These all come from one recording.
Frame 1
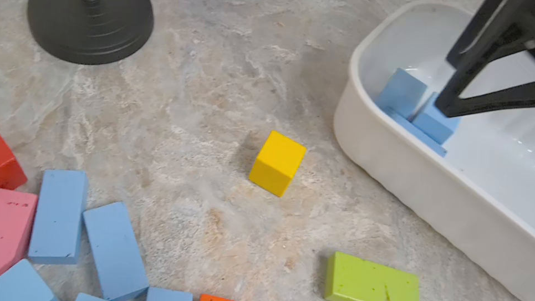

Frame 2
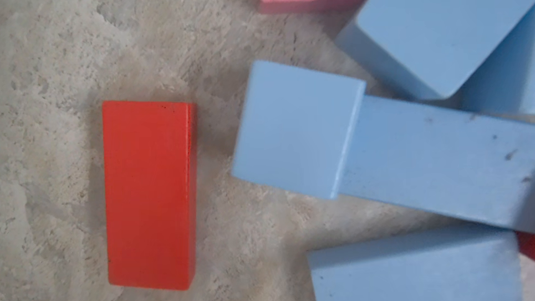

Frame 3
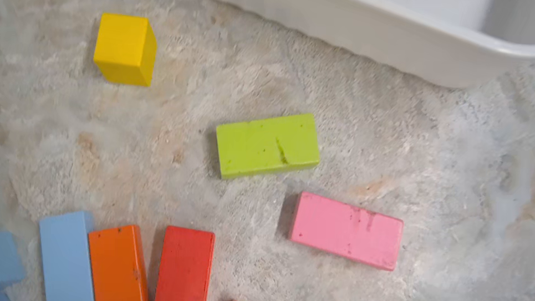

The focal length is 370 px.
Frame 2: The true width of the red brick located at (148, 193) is 3.0cm.
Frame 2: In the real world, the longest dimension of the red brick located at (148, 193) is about 5.8cm.
